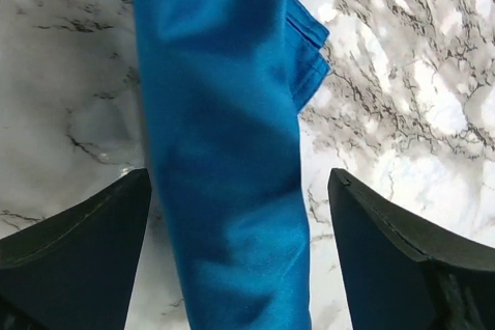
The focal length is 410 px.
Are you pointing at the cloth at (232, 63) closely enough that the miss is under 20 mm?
no
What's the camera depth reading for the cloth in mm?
about 140 mm
